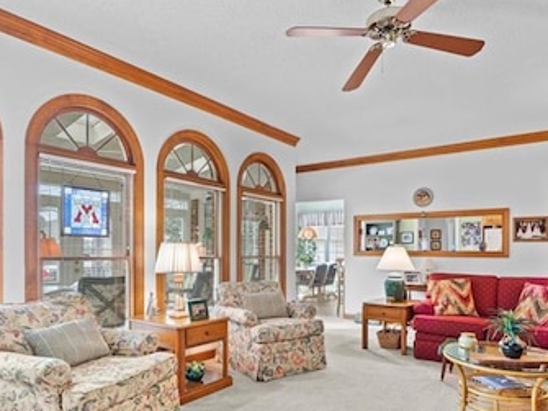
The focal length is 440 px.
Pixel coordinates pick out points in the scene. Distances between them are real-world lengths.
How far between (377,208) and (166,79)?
14.0 ft

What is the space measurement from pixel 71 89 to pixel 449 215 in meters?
5.35

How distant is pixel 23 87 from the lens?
338cm

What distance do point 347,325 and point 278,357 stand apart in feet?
10.6

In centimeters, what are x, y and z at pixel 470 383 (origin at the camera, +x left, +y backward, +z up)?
(-144, -310, -131)

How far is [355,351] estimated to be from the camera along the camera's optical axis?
509 cm

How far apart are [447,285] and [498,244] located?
6.12 feet

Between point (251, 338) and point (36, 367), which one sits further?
point (251, 338)

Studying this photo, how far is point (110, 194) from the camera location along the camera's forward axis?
404 centimetres

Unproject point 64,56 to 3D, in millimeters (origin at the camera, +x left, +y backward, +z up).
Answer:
(1676, -3655, 1170)

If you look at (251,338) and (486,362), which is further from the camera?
(251,338)

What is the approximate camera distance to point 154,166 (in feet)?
14.3

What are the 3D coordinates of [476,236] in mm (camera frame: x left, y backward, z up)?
(-2987, -6456, -486)

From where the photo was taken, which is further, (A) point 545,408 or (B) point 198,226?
(B) point 198,226

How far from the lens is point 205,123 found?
5.01 metres

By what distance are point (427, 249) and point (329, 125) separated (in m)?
2.60

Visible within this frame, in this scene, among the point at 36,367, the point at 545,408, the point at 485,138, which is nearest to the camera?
the point at 36,367

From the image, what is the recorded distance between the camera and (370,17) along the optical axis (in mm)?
2870

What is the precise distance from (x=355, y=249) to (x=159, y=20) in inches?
206

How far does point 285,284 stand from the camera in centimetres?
615

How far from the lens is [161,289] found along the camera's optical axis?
4245 millimetres

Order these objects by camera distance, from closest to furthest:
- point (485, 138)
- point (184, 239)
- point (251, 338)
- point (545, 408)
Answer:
1. point (545, 408)
2. point (251, 338)
3. point (184, 239)
4. point (485, 138)

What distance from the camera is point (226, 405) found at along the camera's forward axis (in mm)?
3270
